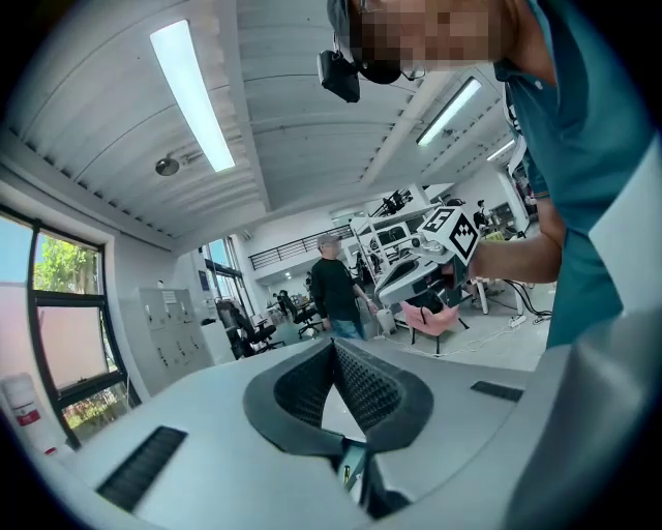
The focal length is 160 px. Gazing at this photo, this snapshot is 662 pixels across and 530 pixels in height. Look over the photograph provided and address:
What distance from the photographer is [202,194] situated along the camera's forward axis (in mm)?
2303

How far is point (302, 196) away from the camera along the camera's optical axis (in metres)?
3.33

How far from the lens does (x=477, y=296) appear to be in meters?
2.35

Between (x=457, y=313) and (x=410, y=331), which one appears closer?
(x=457, y=313)

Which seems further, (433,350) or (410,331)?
(410,331)

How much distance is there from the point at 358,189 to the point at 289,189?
1.72 meters

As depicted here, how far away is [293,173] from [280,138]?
966mm

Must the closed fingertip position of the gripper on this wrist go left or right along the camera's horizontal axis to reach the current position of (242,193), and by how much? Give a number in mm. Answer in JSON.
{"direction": "left", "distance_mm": 1942}

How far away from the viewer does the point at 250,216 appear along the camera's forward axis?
3.08 meters

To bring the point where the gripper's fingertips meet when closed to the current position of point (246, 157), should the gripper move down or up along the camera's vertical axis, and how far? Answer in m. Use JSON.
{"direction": "up", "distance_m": 1.771}

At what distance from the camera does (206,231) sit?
9.485 feet

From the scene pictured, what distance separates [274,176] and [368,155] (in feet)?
6.84

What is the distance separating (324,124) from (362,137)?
858 millimetres

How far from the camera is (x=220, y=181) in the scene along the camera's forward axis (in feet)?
7.42

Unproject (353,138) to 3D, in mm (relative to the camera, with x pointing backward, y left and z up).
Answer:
(-2381, -364, 2297)

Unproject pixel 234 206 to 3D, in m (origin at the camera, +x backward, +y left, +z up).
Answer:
(-2.942, 2.155, 1.243)

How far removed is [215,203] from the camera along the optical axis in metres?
2.77

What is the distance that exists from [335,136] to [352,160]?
0.91 m

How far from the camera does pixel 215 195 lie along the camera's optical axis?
253.4 cm

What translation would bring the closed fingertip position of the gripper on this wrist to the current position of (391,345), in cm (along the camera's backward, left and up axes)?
(-250.5, -108.0, -147.8)

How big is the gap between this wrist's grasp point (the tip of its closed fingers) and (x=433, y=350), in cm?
274.8

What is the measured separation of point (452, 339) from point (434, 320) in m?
0.61

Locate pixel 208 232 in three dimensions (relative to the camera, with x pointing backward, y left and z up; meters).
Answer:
(-2.898, 2.793, 0.698)

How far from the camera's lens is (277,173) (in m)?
2.73
